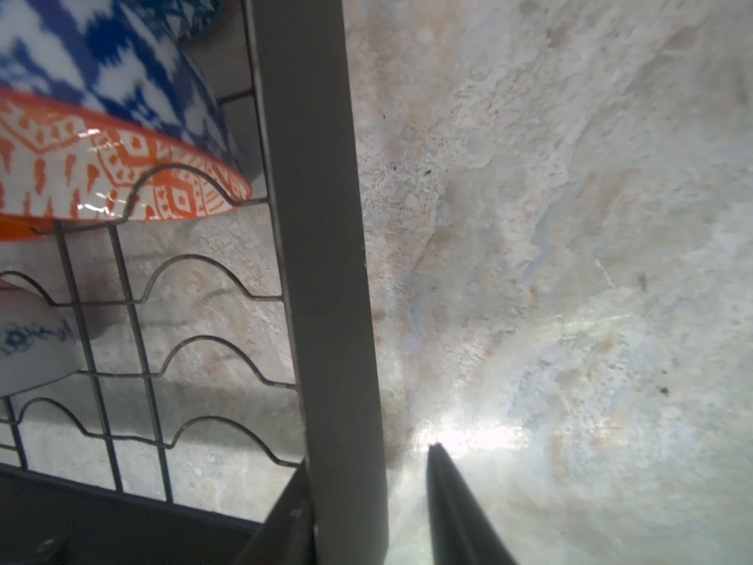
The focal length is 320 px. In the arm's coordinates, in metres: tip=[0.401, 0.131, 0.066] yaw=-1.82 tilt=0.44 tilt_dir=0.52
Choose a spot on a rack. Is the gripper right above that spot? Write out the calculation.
Rack: at (345, 538)
Going straight down, the gripper lands at: (407, 384)
Offset right in the picture ≈ -0.002 m
Offset up in the picture ≈ -0.006 m
Picture right, in the arm's axes = (cos(yaw), sin(yaw)) = (cos(-1.82), sin(-1.82)) = (-0.247, -0.969)
Picture up, in the arm's axes = (-sin(yaw), cos(yaw)) = (0.969, -0.247)
Move = offset right · picture right + offset up · picture up = -0.002 · (-0.247, -0.969) + (-0.006) · (0.969, -0.247) = (-0.005, 0.003) m
New position = tip + move = (0.401, 0.131) + (-0.005, 0.003) = (0.396, 0.134) m
Distance to move = √((-0.005)² + 0.003²) = 0.006 m
Lined up (within 0.02 m)? 0.006 < 0.02, so yes
